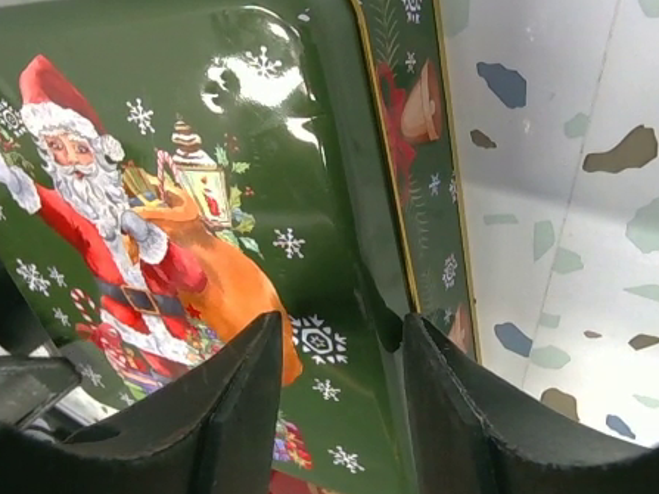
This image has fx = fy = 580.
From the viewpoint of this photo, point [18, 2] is 149 millimetres away.
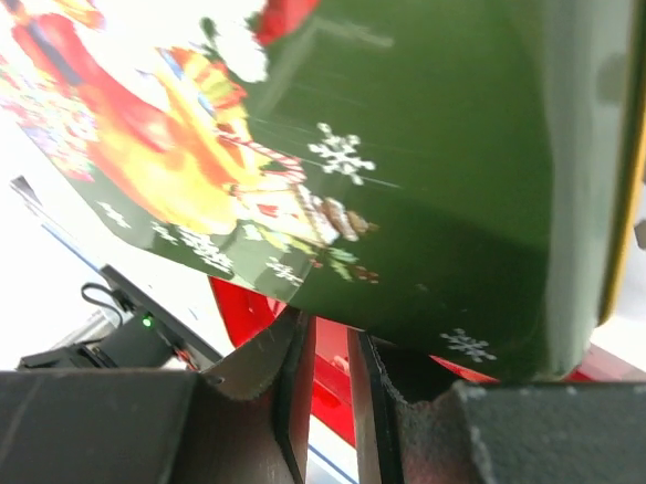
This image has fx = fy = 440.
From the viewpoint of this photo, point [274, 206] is 94 millimetres away.
